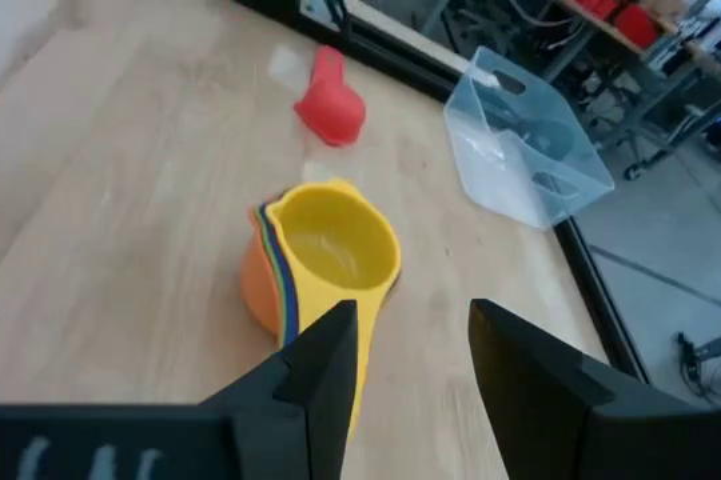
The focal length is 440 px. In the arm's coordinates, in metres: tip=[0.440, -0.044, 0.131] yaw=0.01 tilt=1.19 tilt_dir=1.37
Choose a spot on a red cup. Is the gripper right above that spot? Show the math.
Red cup: at (330, 110)
Spot straight below the gripper: (254, 468)
Error right in the picture ≈ 0.002 m
Error up in the picture ≈ 0.271 m
Picture right, in the arm's axes = (cos(yaw), sin(yaw)) = (cos(0.01), sin(0.01)) = (1.000, 0.010)
Picture up, in the arm's axes = (-sin(yaw), cos(yaw)) = (-0.010, 1.000)
Move = error right · picture right + error up · picture up = 0.002 · (1.000, 0.010) + 0.271 · (-0.010, 1.000) = (-0.001, 0.271) m
Goal = tip + move = (0.440, -0.044) + (-0.001, 0.271) = (0.439, 0.227) m
Length of the move = √((-0.001)² + 0.271²) = 0.271 m
Lined up (within 0.02 m)? 0.271 ≥ 0.02, so no
